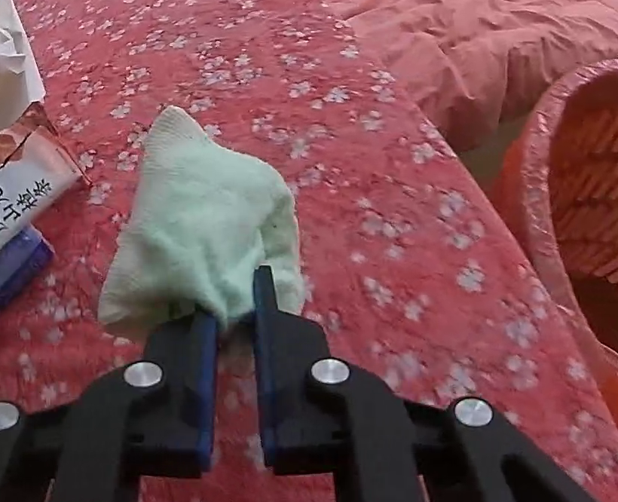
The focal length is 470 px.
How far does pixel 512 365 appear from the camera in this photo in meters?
0.143

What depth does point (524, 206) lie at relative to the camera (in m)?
0.192

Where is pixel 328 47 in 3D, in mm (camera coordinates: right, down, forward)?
(13, -113, 244)

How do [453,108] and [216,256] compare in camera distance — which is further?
[453,108]

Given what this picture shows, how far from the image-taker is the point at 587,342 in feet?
0.496

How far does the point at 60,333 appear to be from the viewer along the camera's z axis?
0.153 metres

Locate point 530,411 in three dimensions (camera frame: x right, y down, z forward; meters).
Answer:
(0.073, 0.054, 0.134)

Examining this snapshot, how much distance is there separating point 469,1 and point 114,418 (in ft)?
2.852

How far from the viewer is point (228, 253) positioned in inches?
4.37

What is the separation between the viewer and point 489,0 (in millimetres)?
728

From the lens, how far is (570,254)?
387 mm

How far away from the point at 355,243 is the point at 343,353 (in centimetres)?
4.3

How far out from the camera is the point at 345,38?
0.812 ft

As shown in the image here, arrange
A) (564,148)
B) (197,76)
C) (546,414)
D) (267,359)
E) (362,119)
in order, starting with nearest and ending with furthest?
(267,359) → (546,414) → (362,119) → (197,76) → (564,148)

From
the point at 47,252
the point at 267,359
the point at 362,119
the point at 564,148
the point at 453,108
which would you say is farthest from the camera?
the point at 453,108

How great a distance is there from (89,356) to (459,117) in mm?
601

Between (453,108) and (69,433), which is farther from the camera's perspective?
(453,108)

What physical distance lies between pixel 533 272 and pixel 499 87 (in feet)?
1.856

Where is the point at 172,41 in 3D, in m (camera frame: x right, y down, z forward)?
(-0.083, -0.129, 0.258)

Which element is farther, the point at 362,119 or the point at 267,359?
the point at 362,119

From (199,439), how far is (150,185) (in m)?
0.073

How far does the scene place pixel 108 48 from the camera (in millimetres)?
259

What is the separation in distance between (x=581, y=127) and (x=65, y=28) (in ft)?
1.239
